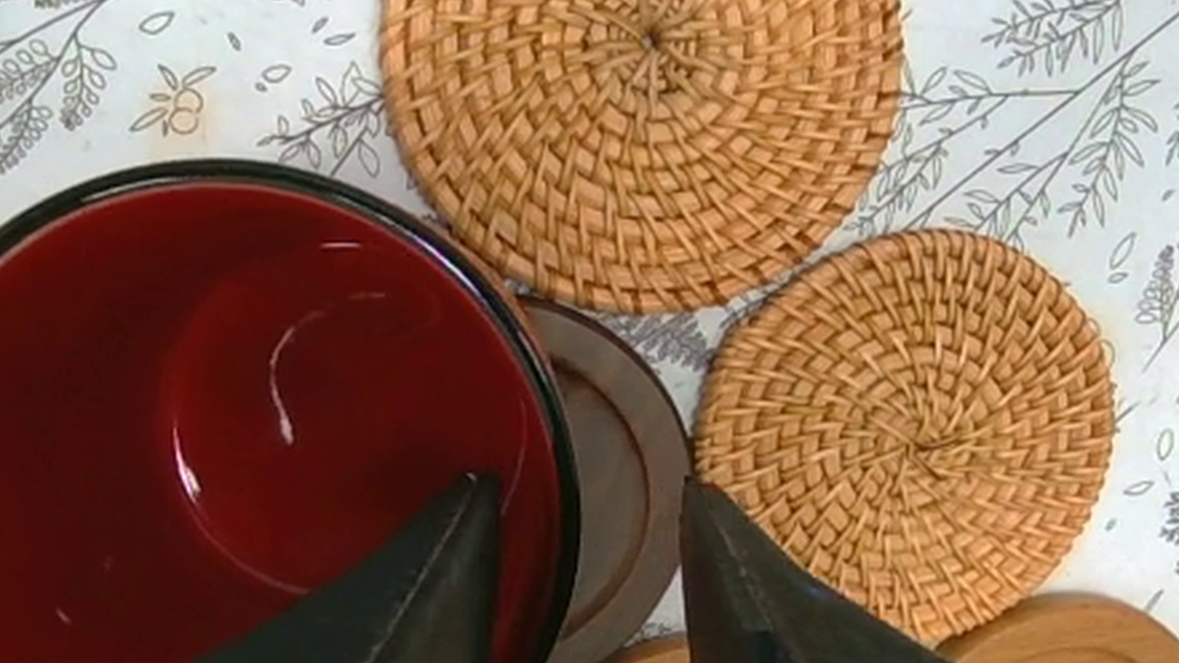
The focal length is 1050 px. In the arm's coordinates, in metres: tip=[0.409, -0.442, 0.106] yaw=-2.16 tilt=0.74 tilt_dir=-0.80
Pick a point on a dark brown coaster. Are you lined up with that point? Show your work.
Dark brown coaster: pixel (621, 487)
Spot straight below the gripper: (589, 499)
Error right in the image ~ 0.019 m
Error up in the image ~ -0.020 m
Image right, in the arm's axes = (cos(yaw), sin(yaw)) = (cos(-2.16), sin(-2.16)) = (-0.556, -0.831)
Image up, in the arm's axes = (-sin(yaw), cos(yaw)) = (0.831, -0.556)
Move = error right * image right + error up * image up = 0.019 * (-0.556, -0.831) + (-0.020) * (0.831, -0.556) = (-0.027, -0.005) m
New position = tip + move = (0.409, -0.442) + (-0.027, -0.005) = (0.382, -0.447) m
Distance to move = sqrt((-0.027)**2 + (-0.005)**2) = 0.027 m
Lined up (within 0.02 m)? 0.027 >= 0.02, so no
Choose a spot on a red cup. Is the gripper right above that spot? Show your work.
Red cup: pixel (193, 429)
Spot straight below the gripper: (589, 499)
Error right in the image ~ -0.062 m
Error up in the image ~ 0.004 m
Image right, in the arm's axes = (cos(yaw), sin(yaw)) = (cos(-2.16), sin(-2.16)) = (-0.556, -0.831)
Image up, in the arm's axes = (-sin(yaw), cos(yaw)) = (0.831, -0.556)
Move = error right * image right + error up * image up = -0.062 * (-0.556, -0.831) + 0.004 * (0.831, -0.556) = (0.038, 0.049) m
New position = tip + move = (0.409, -0.442) + (0.038, 0.049) = (0.447, -0.393) m
Distance to move = sqrt(0.038**2 + 0.049**2) = 0.062 m
Lined up (within 0.02 m)? 0.062 >= 0.02, so no
